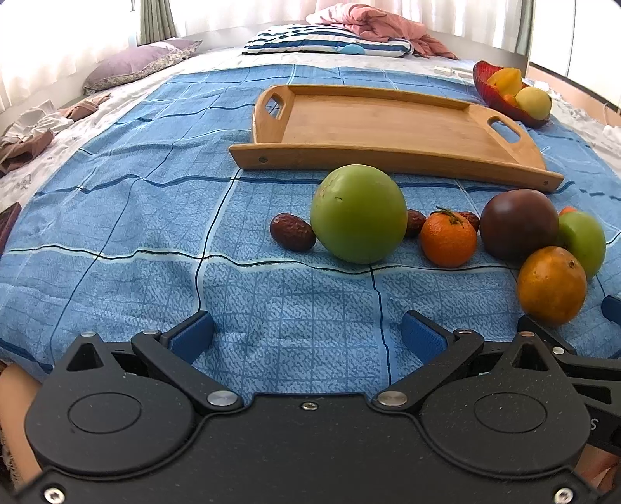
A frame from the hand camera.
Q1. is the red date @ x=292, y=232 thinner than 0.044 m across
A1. yes

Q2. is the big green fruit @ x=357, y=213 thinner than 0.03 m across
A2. no

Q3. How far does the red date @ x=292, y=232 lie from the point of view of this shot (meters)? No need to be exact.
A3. roughly 0.18 m

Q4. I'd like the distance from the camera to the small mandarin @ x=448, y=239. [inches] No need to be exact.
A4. roughly 7 in

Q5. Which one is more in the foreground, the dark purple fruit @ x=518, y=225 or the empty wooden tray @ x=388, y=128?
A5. the dark purple fruit

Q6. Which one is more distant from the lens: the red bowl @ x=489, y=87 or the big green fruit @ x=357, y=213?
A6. the red bowl

